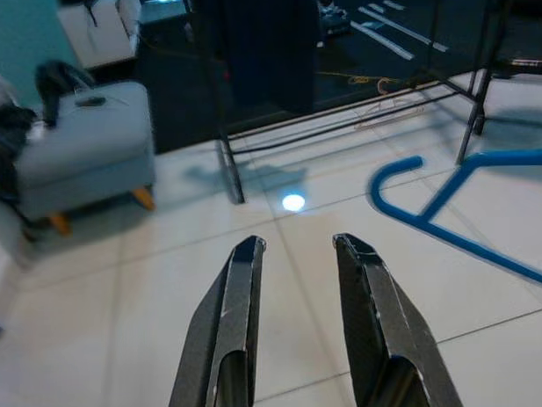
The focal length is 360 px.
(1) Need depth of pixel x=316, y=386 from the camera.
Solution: 79.7 cm
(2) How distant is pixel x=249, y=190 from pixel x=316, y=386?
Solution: 69.0 cm
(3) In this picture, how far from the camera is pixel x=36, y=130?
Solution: 109.1 cm
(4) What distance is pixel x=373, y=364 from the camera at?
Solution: 7.1 cm
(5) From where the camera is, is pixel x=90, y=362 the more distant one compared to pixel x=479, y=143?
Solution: no
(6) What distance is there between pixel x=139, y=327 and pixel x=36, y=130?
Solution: 67.5 cm
